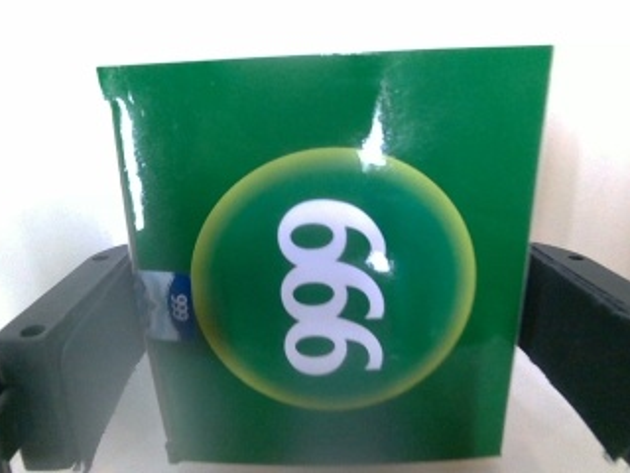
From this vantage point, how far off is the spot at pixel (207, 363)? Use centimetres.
About 8.0 centimeters
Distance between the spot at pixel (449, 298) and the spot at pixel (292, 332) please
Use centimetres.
About 2.9 centimeters
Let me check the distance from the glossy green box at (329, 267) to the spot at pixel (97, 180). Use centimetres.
About 12.4 centimeters
